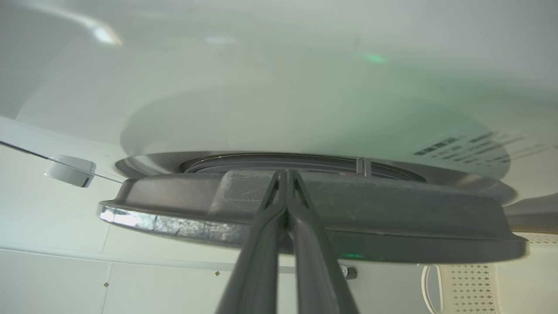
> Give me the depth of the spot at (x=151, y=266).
Approx. 106.2 centimetres
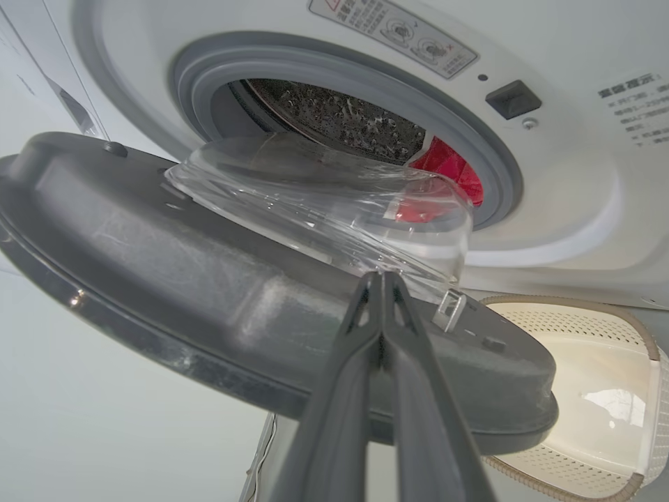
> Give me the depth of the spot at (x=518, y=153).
Approx. 22.5 centimetres
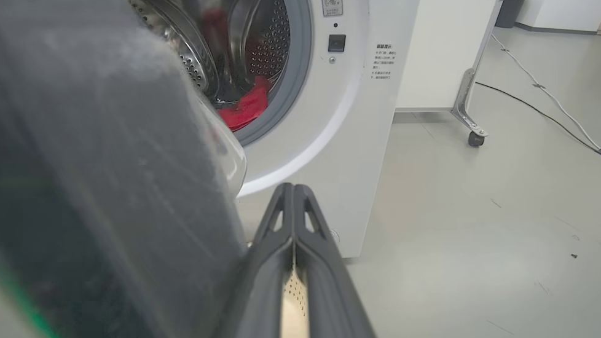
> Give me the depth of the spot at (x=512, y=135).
Approx. 118.9 centimetres
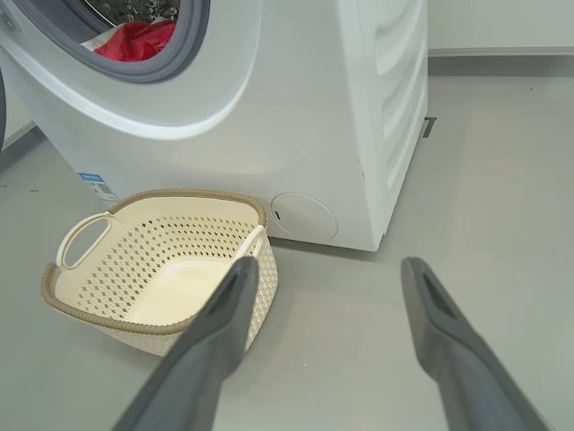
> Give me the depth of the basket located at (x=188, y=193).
Approx. 61.6 centimetres
